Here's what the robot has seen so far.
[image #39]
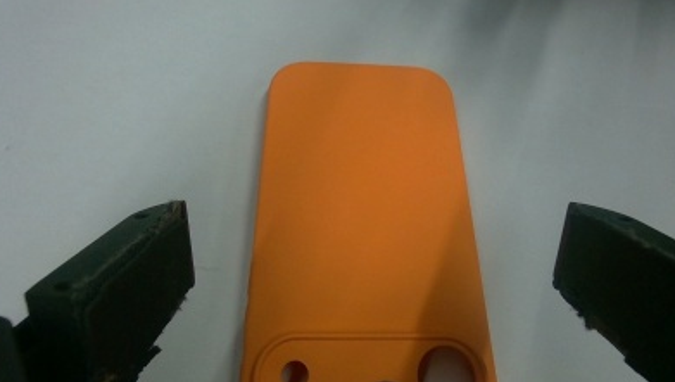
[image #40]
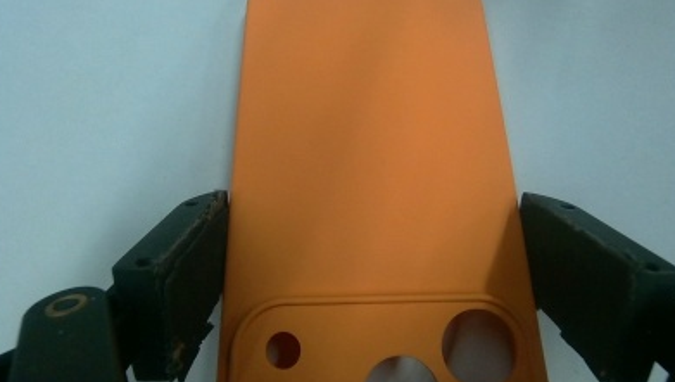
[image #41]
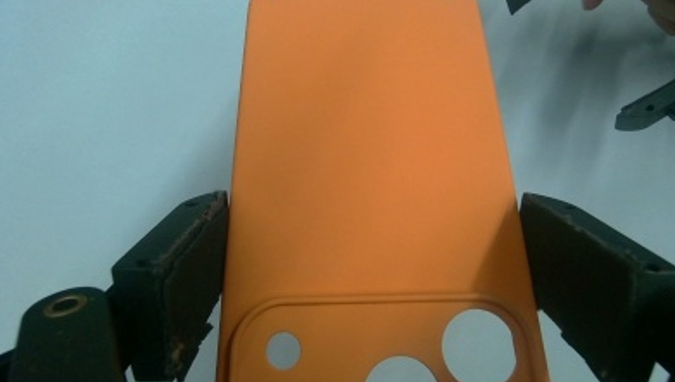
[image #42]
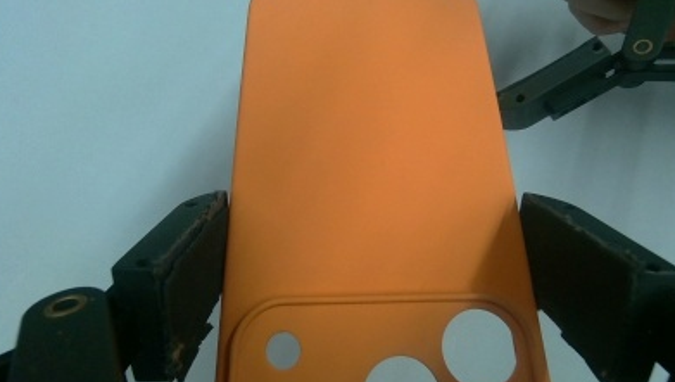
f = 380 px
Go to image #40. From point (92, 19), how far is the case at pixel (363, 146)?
The straight-line distance between point (92, 19) and the case at pixel (363, 146) is 0.116 m.
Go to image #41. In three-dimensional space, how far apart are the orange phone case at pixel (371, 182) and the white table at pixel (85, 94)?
Straight-line distance, the orange phone case at pixel (371, 182) to the white table at pixel (85, 94): 0.232 m.
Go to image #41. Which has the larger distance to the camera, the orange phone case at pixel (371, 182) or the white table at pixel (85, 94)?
Between the orange phone case at pixel (371, 182) and the white table at pixel (85, 94), the one lying at greater depth is the white table.
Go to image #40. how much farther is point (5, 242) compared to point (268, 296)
Compared with point (268, 296), point (5, 242) is farther from the lens by 0.030 m.
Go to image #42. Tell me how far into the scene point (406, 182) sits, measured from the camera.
The depth of point (406, 182) is 0.087 m.
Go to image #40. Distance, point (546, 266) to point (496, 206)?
distance from point (546, 266) to point (496, 206) is roughly 0.016 m
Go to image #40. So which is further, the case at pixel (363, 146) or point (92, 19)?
Between the case at pixel (363, 146) and point (92, 19), the object deeper in the scene is point (92, 19).
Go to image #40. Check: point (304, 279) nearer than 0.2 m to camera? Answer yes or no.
Yes
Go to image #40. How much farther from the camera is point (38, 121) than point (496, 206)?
Along the optical axis, point (38, 121) is offset behind point (496, 206) by 0.036 m.
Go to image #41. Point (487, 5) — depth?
Point (487, 5) lies at roughly 0.282 m from the camera.
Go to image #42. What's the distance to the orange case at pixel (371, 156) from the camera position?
The picture puts the orange case at pixel (371, 156) at a depth of 0.089 m.
